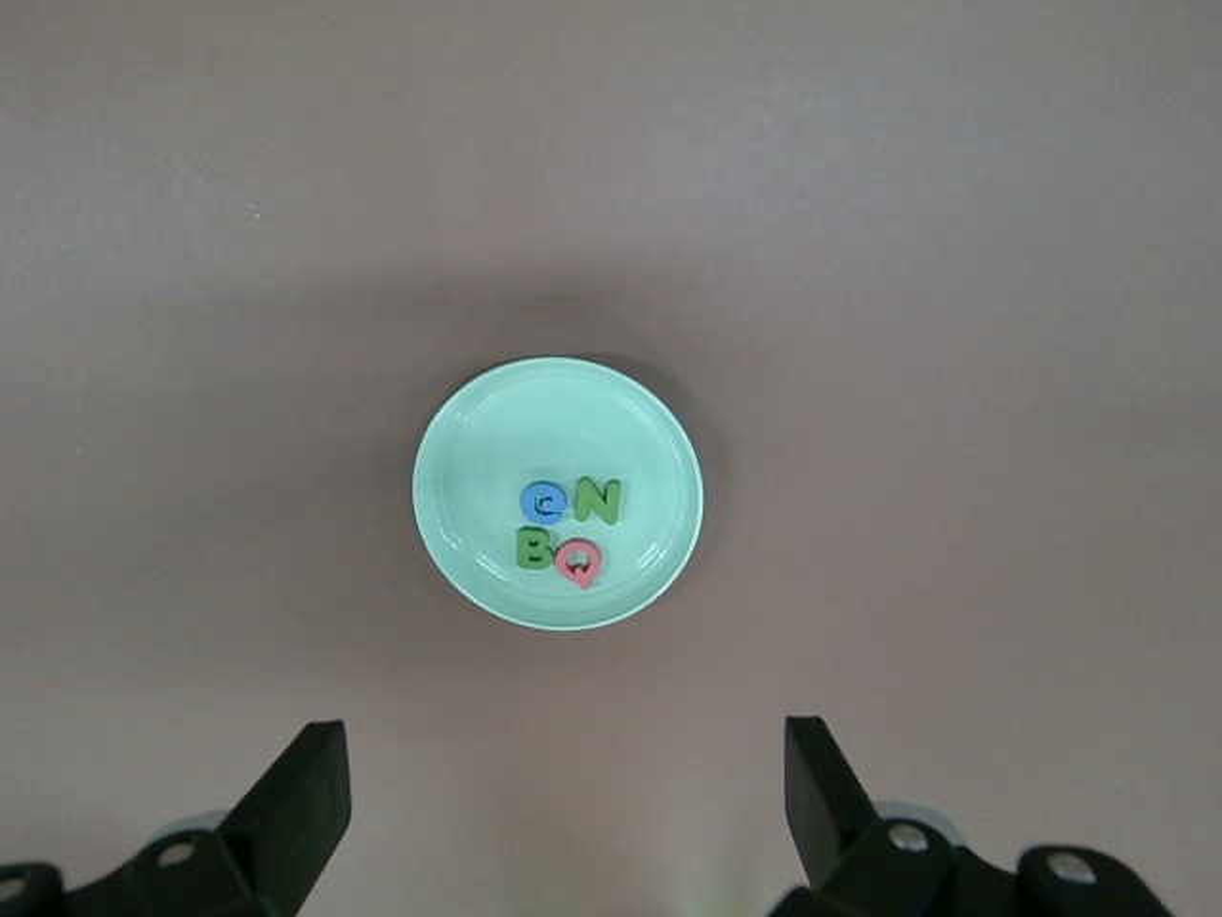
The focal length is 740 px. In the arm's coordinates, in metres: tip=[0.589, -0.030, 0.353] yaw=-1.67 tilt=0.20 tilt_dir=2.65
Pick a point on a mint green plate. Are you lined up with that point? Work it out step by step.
Mint green plate: at (548, 419)
Where the gripper would land: (632, 398)
Offset right in the image ≈ -0.058 m
Offset up in the image ≈ -0.017 m
Image right, in the arm's axes = (cos(yaw), sin(yaw)) = (cos(-1.67), sin(-1.67)) = (-0.099, -0.995)
Image up, in the arm's axes = (-sin(yaw), cos(yaw)) = (0.995, -0.099)
Move = offset right · image right + offset up · image up = -0.058 · (-0.099, -0.995) + (-0.017) · (0.995, -0.099) = (-0.011, 0.059) m
New position = tip + move = (0.589, -0.030) + (-0.011, 0.059) = (0.578, 0.029) m
Distance to move = √((-0.011)² + 0.059²) = 0.060 m
Lined up (within 0.02 m)? 0.060 ≥ 0.02, so no
